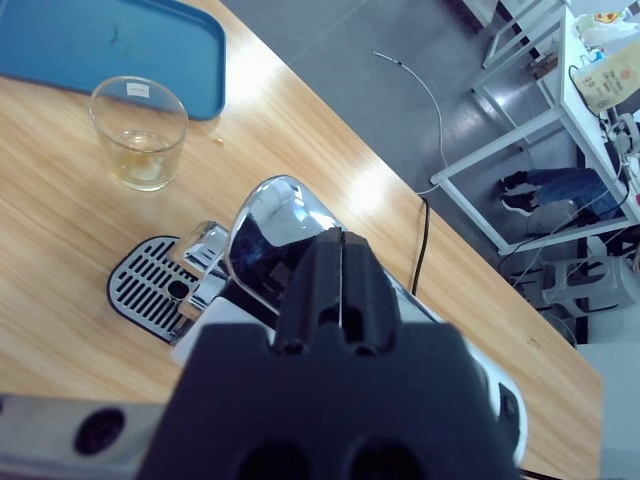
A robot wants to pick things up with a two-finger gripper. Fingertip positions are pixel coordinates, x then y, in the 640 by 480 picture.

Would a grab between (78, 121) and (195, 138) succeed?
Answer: Yes

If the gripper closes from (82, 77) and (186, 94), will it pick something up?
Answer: No

